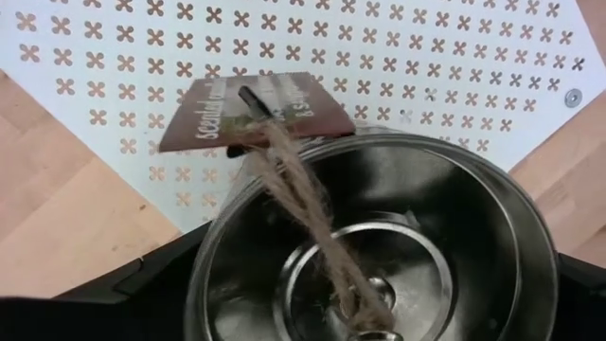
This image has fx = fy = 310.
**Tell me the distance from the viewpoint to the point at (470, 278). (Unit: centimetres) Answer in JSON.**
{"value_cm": 8.2}

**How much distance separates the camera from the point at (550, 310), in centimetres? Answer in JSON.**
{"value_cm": 6.5}

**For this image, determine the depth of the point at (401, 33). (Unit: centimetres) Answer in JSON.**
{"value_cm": 14.3}

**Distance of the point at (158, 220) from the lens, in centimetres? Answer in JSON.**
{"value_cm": 27.9}

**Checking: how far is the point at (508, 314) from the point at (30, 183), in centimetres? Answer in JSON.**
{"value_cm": 33.4}

